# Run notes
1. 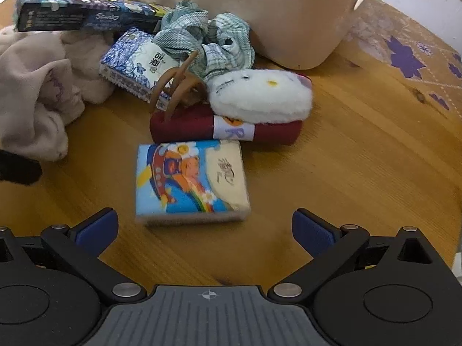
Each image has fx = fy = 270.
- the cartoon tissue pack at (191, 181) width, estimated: 65mm
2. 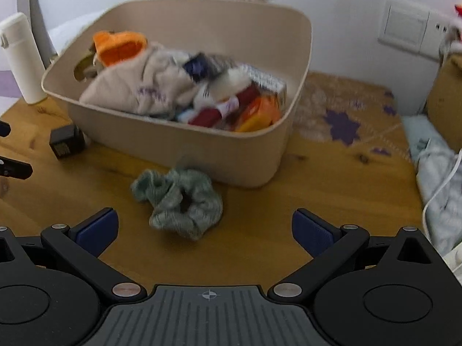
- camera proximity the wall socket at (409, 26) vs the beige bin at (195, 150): the beige bin
